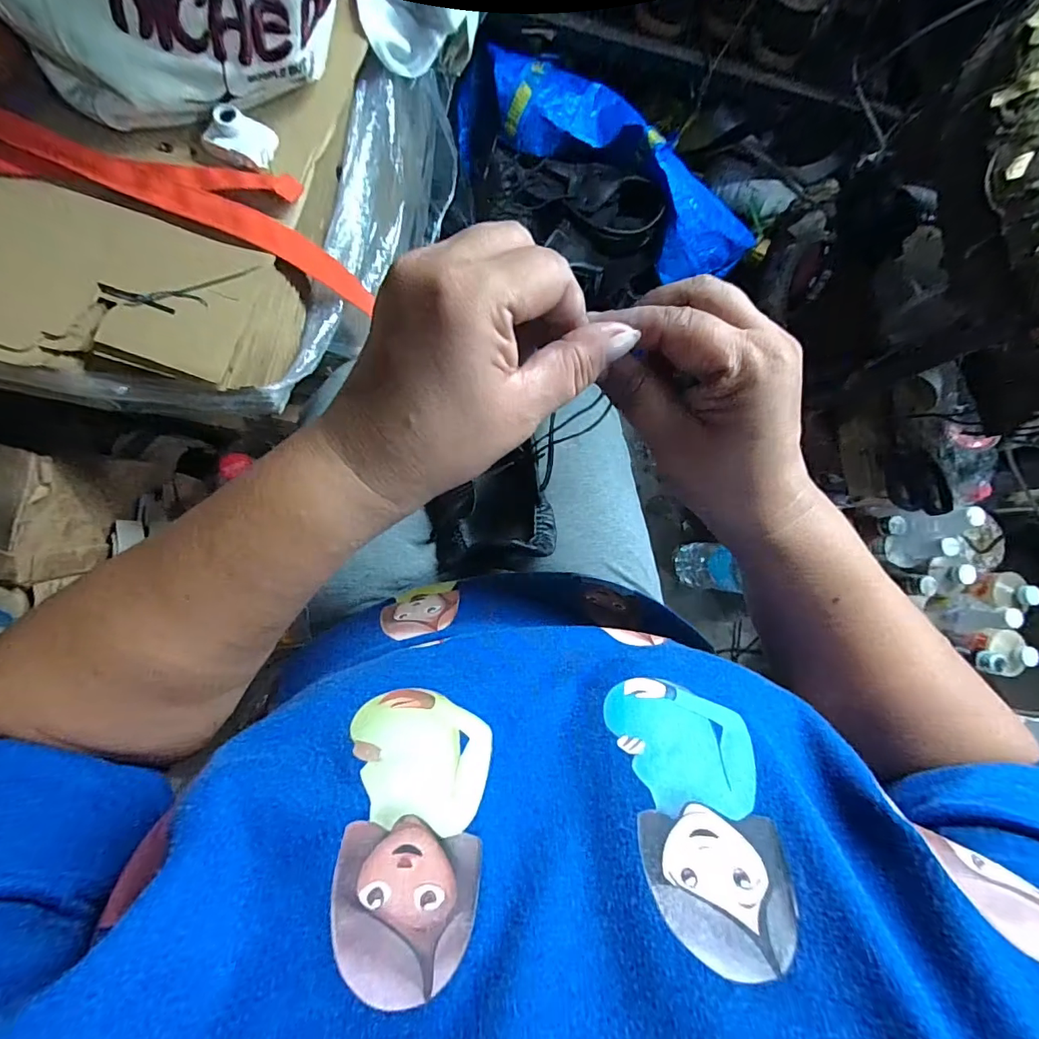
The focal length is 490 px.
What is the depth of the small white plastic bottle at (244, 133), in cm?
34.2
